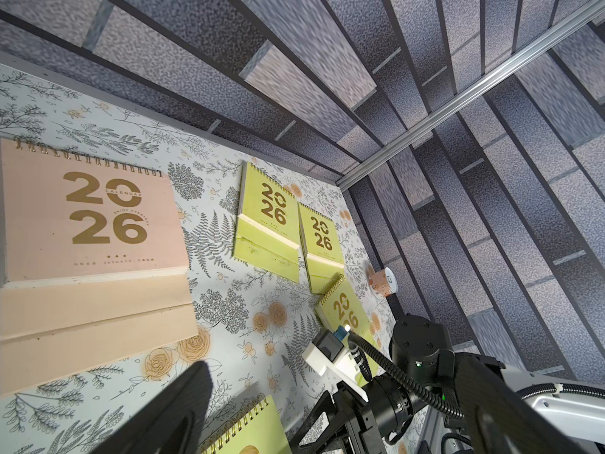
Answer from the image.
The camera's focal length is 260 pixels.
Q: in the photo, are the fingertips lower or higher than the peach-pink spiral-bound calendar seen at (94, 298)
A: The fingertips are lower in the photo.
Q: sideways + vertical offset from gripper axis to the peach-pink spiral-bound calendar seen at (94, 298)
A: The sideways and vertical offset from the gripper's axis to the peach-pink spiral-bound calendar seen at (94, 298) is 0.231 m left and 0.083 m down.
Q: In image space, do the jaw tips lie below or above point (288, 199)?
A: The jaw tips appear below point (288, 199) in the picture.
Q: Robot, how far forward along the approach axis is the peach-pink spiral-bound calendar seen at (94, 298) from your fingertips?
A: The along-axis distance from the fingertips to the peach-pink spiral-bound calendar seen at (94, 298) works out to 0.129 m.
